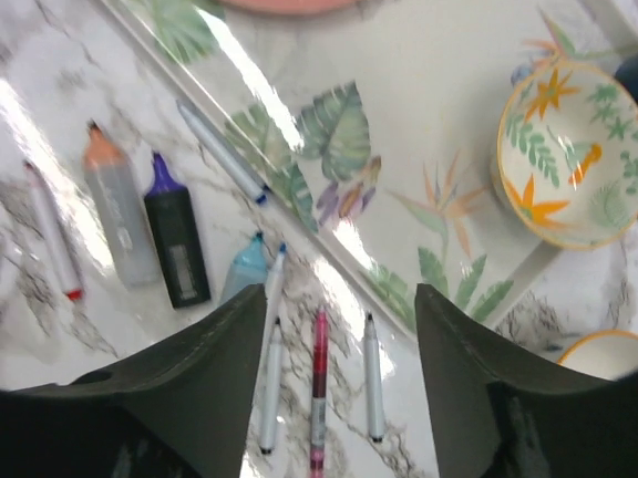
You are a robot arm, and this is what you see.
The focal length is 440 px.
How far apart are the jaw tips and the orange cap at (102, 152)? I need it in meters. Round it. 0.20 m.
How far left or right should I steer the arm to line up with the thin red pen? I need it in meters. Round it. 0.02 m to the left.
Exercise: find the lateral displacement from the fingertips to the white marker at (45, 212). I need it in meters. Round it. 0.18 m to the left.
Is the purple cap at (163, 183) inside 0.3 m of the manipulator's finger tips? (yes/no) Yes.
how far ahead along the gripper direction is the thin red pen
I need it in meters. Round it. 0.07 m.
What advance is still needed to bring the fingertips level with the white marker at (45, 212)? I need it in meters. Round it. 0.10 m.
